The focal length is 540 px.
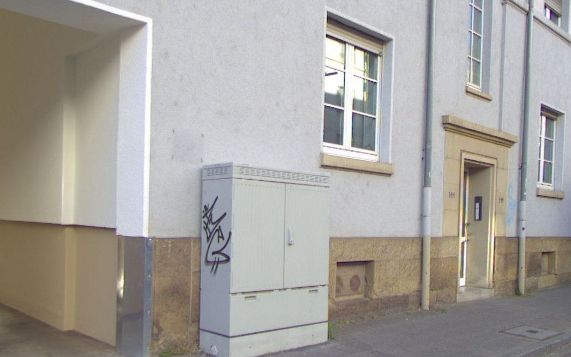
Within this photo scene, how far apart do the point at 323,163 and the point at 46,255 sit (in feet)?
11.9

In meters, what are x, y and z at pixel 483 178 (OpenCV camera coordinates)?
(3.70, 0.02, 10.21)

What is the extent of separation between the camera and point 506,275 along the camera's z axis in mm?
10290

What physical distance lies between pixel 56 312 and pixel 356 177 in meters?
4.10

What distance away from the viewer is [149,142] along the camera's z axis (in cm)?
515

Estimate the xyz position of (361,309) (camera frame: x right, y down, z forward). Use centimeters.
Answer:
(102, 170, 719)

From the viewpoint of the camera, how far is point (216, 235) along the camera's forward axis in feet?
17.3

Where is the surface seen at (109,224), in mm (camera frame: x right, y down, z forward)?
(-1835, 462, 5589)

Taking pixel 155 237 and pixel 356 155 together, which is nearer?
pixel 155 237

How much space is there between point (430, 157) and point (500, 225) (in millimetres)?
2859

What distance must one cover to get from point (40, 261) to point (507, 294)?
807 cm

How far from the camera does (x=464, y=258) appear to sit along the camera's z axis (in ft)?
33.8

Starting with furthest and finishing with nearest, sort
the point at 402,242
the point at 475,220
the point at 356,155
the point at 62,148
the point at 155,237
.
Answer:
the point at 475,220
the point at 402,242
the point at 356,155
the point at 62,148
the point at 155,237

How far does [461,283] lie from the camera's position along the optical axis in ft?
30.0

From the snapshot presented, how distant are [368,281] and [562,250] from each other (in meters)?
6.91

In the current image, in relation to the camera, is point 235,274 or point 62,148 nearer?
point 235,274

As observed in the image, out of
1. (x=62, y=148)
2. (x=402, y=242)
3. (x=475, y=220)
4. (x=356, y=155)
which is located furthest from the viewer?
(x=475, y=220)

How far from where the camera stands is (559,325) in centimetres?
736

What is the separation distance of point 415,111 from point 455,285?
2.92 metres

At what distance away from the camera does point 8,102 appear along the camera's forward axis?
7653 mm

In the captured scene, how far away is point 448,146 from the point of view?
8.92 m

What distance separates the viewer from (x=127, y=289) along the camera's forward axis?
16.7ft

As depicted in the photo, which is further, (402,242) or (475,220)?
(475,220)
